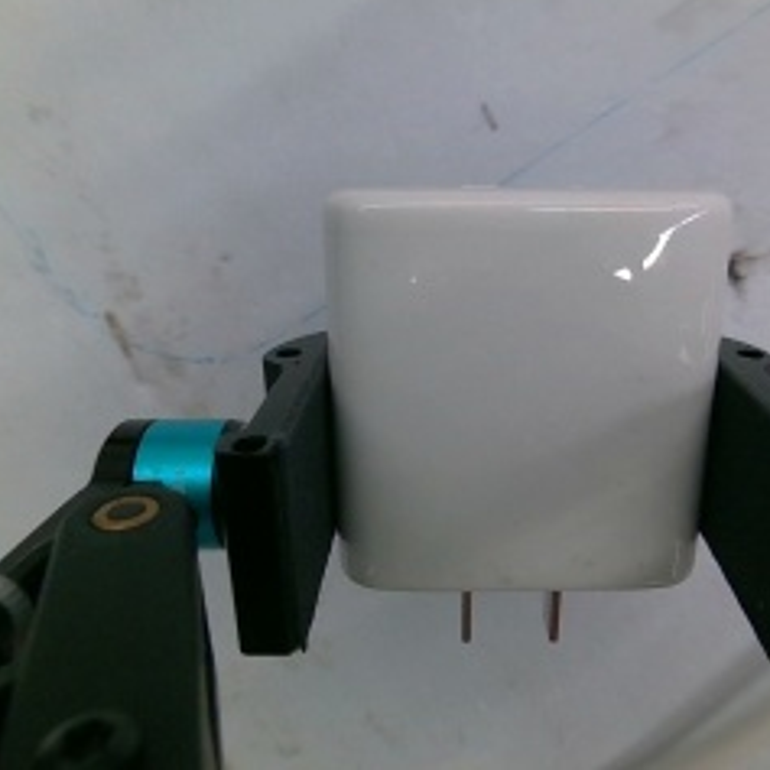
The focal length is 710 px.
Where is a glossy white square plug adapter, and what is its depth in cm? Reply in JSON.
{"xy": [527, 303], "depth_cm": 8.6}
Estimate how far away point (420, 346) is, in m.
0.088
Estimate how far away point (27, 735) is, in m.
0.047
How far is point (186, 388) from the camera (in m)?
0.146
